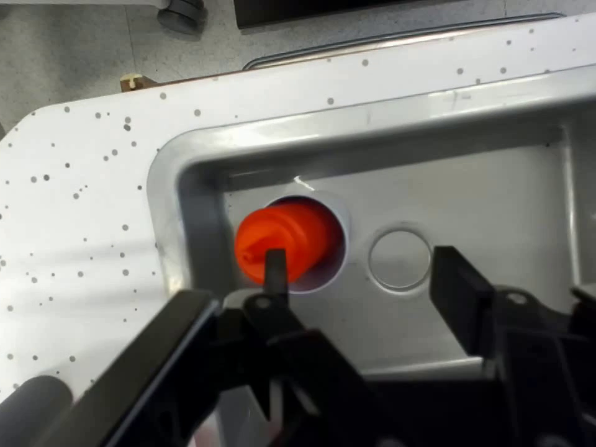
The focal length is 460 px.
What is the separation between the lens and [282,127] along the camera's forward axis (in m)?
0.21

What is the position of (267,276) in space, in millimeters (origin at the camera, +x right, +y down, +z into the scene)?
(-10, 17, 143)

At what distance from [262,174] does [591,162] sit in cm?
18.2

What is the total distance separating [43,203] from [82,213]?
0.77 inches

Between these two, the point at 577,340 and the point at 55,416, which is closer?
the point at 577,340

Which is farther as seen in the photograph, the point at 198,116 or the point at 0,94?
the point at 0,94

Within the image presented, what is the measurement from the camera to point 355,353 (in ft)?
0.95

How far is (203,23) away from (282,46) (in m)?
0.14

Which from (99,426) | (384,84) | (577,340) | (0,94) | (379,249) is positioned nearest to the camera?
(99,426)

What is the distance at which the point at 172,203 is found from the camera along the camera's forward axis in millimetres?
219

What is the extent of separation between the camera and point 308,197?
27.3 cm

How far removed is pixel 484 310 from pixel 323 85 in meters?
0.12

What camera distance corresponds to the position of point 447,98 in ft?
0.67

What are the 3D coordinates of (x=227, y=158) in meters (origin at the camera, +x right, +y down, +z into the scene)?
(-0.034, -0.031, 0.217)

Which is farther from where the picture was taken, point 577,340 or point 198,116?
point 198,116

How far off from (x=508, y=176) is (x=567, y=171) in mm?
32

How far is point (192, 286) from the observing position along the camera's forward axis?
0.23 meters

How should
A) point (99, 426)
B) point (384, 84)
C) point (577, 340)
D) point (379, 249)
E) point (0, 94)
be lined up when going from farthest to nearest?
point (0, 94) > point (379, 249) > point (384, 84) > point (577, 340) > point (99, 426)

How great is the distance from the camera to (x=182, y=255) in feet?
0.73

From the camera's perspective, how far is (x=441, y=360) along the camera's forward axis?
0.938 feet

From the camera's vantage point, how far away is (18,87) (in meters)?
0.77

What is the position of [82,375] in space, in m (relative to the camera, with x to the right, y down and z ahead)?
(-0.112, 0.079, 0.235)
